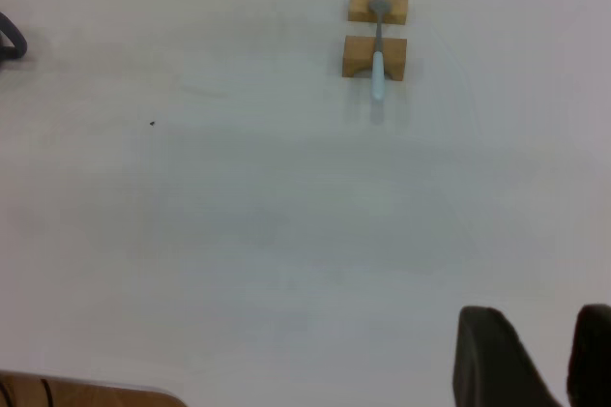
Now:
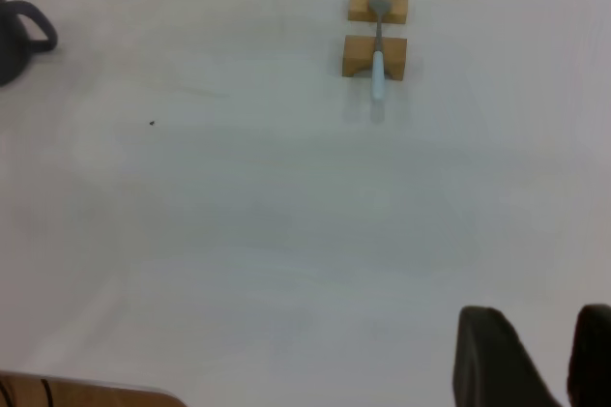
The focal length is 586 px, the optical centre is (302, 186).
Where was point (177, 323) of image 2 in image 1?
[177, 323]
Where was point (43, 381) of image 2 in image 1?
[42, 381]
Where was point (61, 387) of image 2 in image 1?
[61, 387]
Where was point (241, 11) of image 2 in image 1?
[241, 12]
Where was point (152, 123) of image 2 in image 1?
[152, 123]
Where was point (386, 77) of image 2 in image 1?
[386, 78]
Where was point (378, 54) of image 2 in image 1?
[378, 55]
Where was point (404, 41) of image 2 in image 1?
[404, 41]
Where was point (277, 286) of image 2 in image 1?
[277, 286]
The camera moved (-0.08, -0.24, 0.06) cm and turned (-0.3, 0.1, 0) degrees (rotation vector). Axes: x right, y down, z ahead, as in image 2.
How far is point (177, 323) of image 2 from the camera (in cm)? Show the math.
In image 1: (177, 323)
Lens distortion: small
With the camera's turn undone = (177, 323) rotated by (0.3, -0.1, 0) degrees = (176, 320)
Disparity in y = 320 - 323 = -3 px, too small to triangulate
Depth by eye: about 47.2 cm
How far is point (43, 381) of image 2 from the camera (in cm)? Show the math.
In image 1: (42, 381)
Lens distortion: small
With the camera's turn undone = (42, 381) rotated by (0.3, -0.1, 0) degrees = (41, 378)
Disparity in y = 378 - 381 = -3 px, too small to triangulate
Depth by eye: about 45.8 cm
